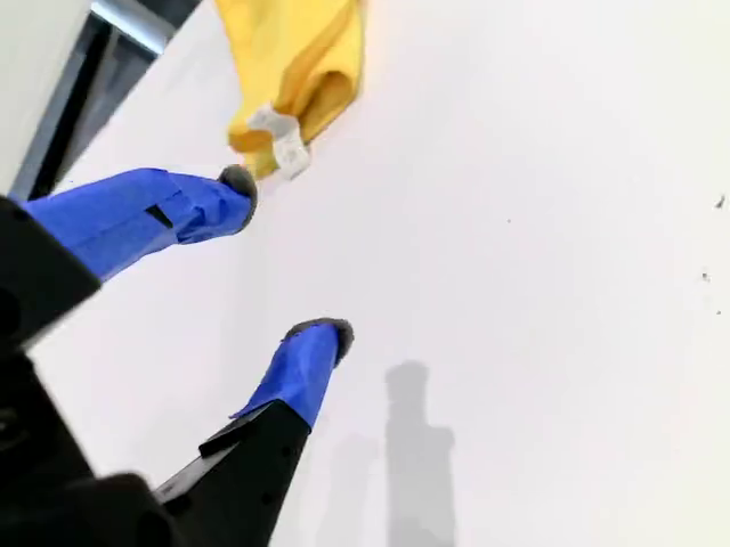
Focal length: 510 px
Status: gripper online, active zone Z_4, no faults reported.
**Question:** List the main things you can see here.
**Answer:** Gripper fingers, yellow cloth, white tag, white surface, shadows

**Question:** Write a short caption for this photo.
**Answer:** A gripper with blue-wrapped fingers is held over a white surface near a piece of yellow cloth.

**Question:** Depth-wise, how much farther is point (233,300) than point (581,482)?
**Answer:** Approximately 0.144 m

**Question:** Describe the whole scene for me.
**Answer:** A black gripper with two fingers wrapped in blue reaches in from the left over a plain white surface. A yellow cloth with a white tag lies near the top, and a grey shadow falls on the surface near the bottom. A few tiny dark specks are visible on the right.

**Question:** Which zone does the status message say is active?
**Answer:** The active zone is Z_4.

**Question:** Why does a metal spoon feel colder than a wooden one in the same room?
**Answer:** Metal conducts heat away from your hand faster than wood does, so it feels colder.

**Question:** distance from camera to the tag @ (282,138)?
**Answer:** Approximately 0.307 m

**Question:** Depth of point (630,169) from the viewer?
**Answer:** Approximately 0.173 m

